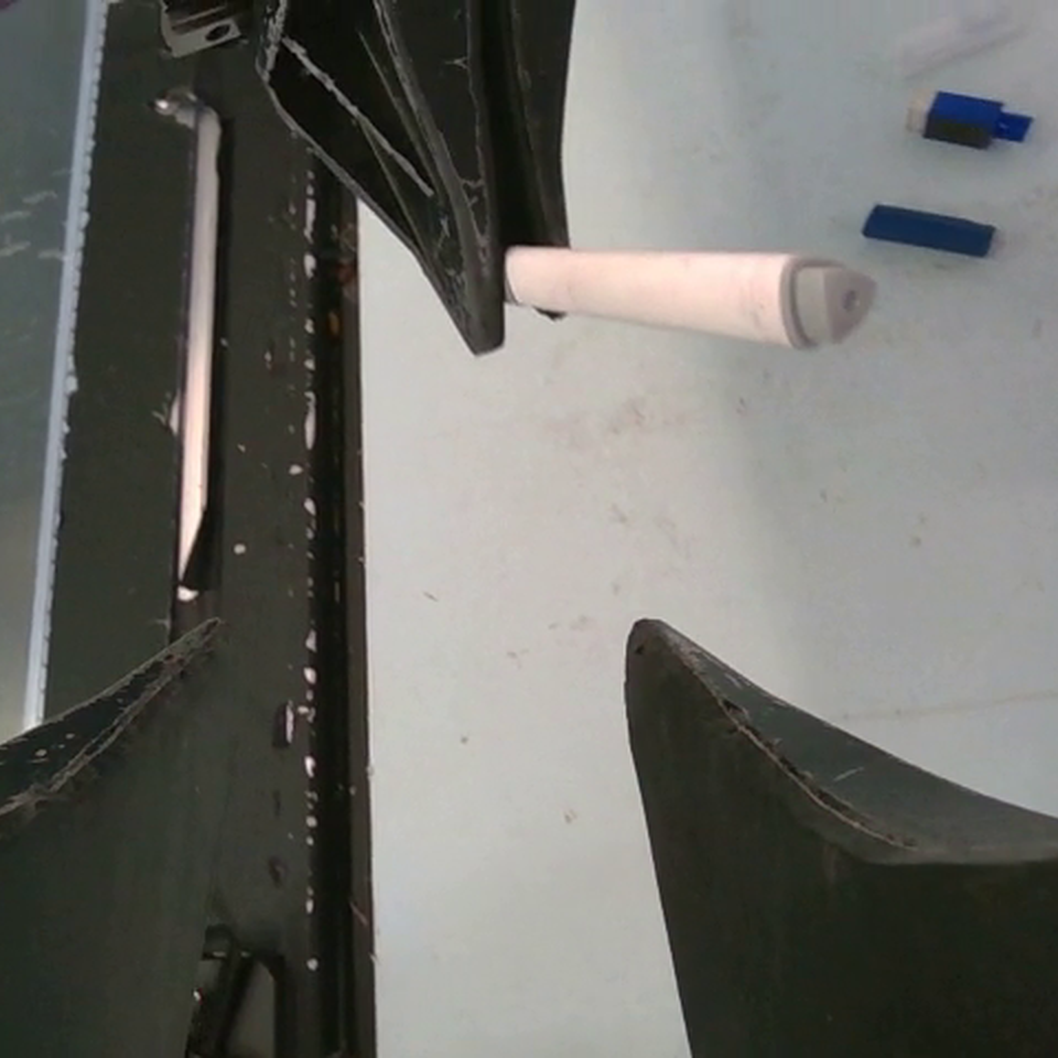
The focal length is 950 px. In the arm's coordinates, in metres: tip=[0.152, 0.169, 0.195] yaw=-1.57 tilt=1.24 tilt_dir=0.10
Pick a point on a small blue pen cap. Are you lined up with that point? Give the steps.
Small blue pen cap: pixel (944, 232)
Going straight down, the gripper lands at: (605, 758)
Error right in the image ≈ 0.131 m
Error up in the image ≈ 0.171 m
Image right, in the arm's axes = (cos(yaw), sin(yaw)) = (cos(-1.57), sin(-1.57)) = (0.001, -1.000)
Image up, in the arm's axes = (-sin(yaw), cos(yaw)) = (1.000, 0.001)
Move = error right × image right + error up × image up = 0.131 × (0.001, -1.000) + 0.171 × (1.000, 0.001) = (0.171, -0.131) m
Target = tip + move = (0.152, 0.169) + (0.171, -0.131) = (0.323, 0.038) m
Distance to move = √(0.171² + (-0.131)²) = 0.215 m
Lined up (within 0.02 m)? 0.215 ≥ 0.02, so no
